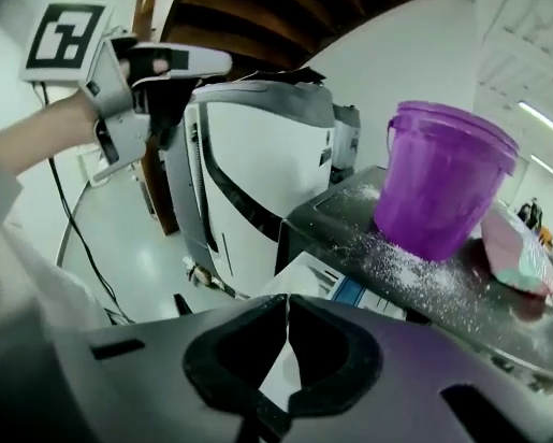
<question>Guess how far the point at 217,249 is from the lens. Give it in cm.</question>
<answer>about 64.4 cm</answer>
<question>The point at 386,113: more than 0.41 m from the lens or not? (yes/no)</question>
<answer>yes</answer>
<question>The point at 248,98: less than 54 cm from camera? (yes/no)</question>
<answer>yes</answer>
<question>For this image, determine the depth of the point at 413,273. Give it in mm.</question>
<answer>about 137 mm</answer>
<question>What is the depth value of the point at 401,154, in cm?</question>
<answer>about 14.7 cm</answer>
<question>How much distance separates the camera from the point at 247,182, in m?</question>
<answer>about 0.439 m</answer>
